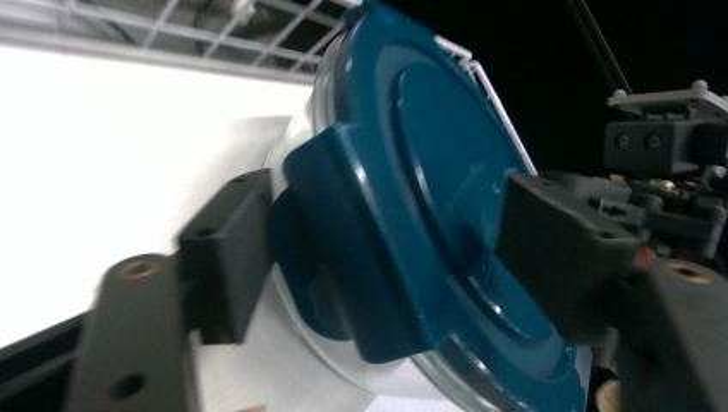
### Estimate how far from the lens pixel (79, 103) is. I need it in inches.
It's roughly 8.1 in from the lens.

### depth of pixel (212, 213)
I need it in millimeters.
Maybe 87 mm.

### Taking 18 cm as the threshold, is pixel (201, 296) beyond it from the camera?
nope

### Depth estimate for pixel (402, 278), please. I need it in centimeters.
Looks like 9.7 cm.

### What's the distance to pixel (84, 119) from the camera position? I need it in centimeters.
Maybe 20.6 cm.

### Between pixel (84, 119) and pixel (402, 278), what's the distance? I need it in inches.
roughly 8.2 in

